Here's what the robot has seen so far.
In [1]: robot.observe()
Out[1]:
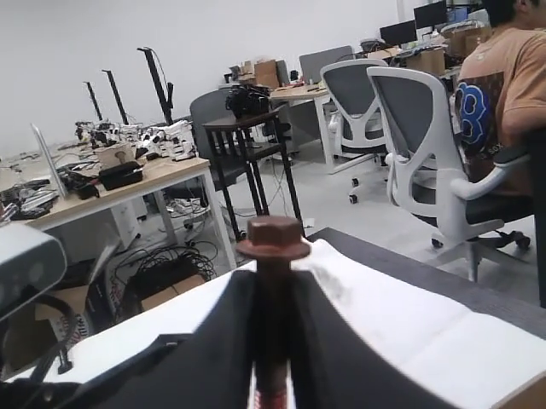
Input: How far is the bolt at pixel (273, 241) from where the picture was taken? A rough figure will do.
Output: 0.1 m
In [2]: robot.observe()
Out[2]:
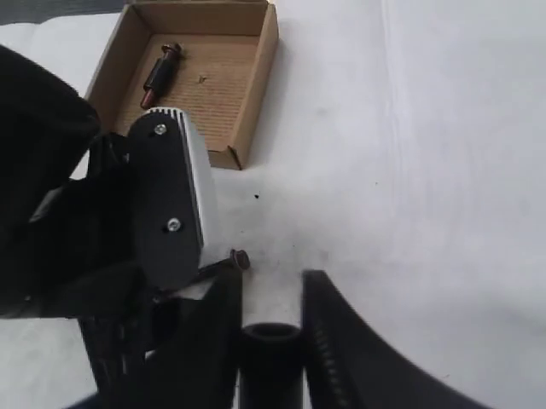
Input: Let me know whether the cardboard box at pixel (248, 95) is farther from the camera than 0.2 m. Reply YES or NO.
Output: YES
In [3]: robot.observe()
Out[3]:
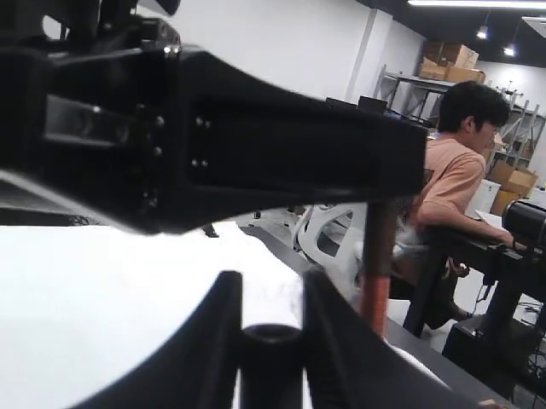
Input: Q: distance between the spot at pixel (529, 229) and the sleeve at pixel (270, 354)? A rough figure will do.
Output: 1.0 m
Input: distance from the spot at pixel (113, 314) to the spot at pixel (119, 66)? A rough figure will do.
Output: 0.5 m
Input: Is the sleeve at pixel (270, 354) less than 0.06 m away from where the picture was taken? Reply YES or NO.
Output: NO
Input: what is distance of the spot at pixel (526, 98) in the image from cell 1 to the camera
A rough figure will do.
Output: 1.3 m
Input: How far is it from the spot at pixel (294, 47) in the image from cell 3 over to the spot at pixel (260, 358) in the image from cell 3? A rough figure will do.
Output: 6.2 m
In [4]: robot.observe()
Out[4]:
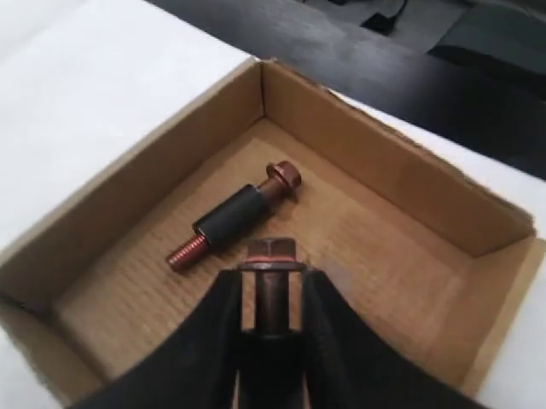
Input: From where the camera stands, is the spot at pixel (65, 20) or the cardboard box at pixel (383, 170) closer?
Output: the cardboard box at pixel (383, 170)
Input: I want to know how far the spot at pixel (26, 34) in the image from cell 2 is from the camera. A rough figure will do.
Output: 0.5 m
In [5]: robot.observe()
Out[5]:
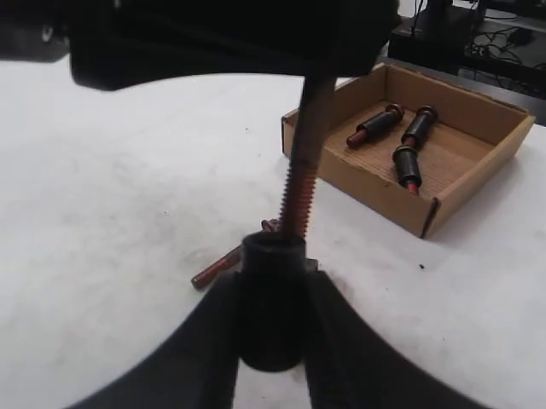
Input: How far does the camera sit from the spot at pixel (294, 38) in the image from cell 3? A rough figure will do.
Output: 5.9 m
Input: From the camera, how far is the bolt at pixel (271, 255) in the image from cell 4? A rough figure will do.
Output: 0.1 m
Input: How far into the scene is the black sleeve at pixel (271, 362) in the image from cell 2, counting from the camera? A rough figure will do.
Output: 0.1 m
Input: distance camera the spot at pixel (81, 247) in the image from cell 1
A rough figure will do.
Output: 2.4 m
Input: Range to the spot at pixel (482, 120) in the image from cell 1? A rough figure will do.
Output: 1.5 m
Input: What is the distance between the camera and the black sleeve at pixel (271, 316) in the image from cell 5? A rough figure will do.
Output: 0.1 m
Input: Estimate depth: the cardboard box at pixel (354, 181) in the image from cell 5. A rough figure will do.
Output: 0.3 m
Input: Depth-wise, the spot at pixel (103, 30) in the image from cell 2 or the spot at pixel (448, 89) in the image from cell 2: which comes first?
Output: the spot at pixel (448, 89) in the image from cell 2
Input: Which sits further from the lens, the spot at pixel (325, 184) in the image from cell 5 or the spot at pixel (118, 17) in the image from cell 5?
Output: the spot at pixel (325, 184) in the image from cell 5
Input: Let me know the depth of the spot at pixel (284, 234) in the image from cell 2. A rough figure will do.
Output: 0.3 m
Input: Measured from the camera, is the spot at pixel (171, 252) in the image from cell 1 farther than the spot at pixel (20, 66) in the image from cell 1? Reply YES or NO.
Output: NO
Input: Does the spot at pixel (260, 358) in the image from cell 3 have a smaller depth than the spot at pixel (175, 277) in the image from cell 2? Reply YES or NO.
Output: YES
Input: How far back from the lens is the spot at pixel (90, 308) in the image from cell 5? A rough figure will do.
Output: 0.3 m
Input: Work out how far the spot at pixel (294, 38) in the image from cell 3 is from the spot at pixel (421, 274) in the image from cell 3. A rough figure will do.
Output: 5.0 m
